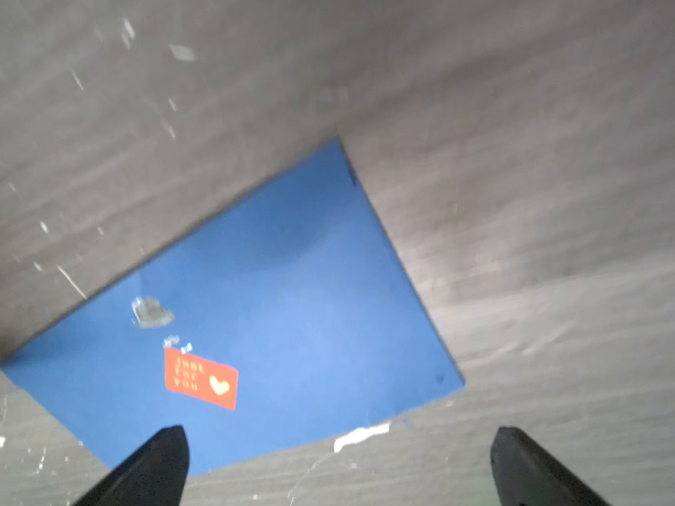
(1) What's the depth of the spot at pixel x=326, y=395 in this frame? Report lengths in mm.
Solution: Roughly 154 mm from the viewpoint.
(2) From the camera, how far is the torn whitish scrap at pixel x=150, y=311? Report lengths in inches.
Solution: The camera is 6.0 in from the torn whitish scrap at pixel x=150, y=311.
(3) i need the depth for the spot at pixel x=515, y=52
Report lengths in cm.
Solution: Estimated at 8.9 cm.
